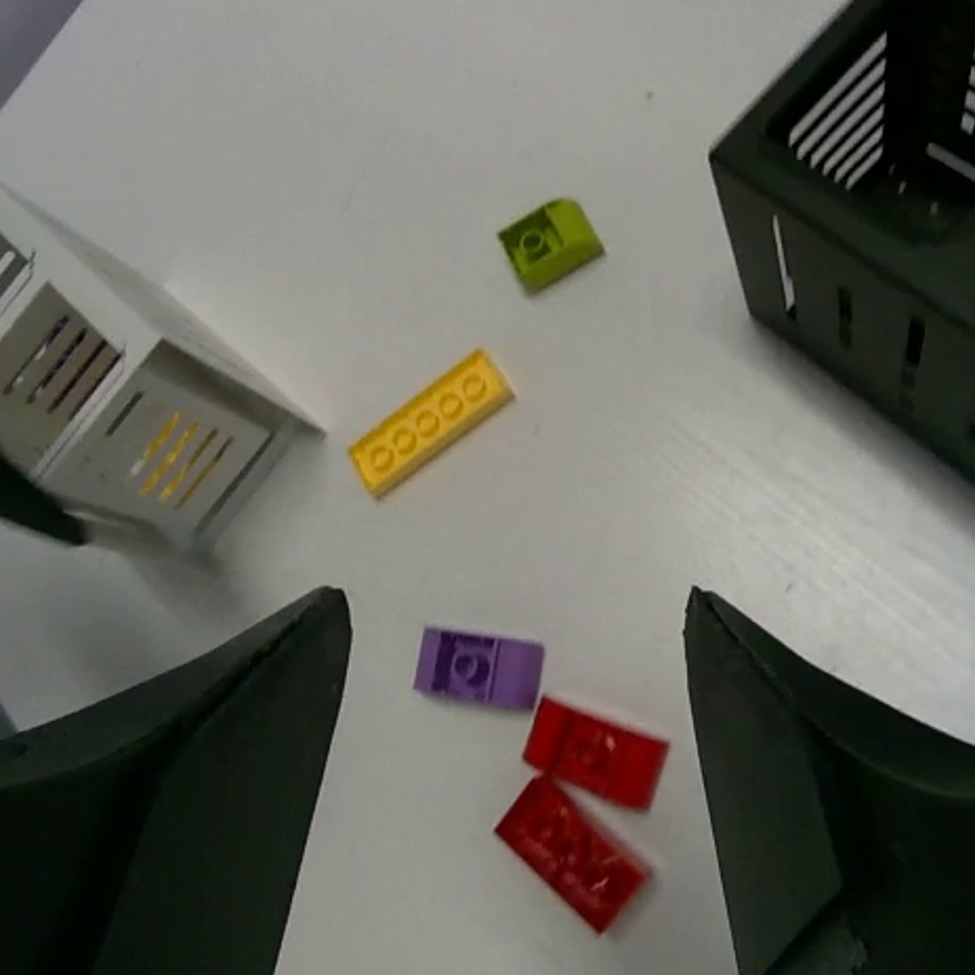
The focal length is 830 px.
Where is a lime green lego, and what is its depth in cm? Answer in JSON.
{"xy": [553, 240], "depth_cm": 44.4}
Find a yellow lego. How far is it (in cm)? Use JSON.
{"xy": [473, 389], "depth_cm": 44.4}
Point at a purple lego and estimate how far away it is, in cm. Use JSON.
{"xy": [463, 667], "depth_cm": 40.1}
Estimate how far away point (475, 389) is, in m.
0.44
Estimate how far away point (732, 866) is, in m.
0.12
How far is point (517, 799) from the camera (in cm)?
37.0
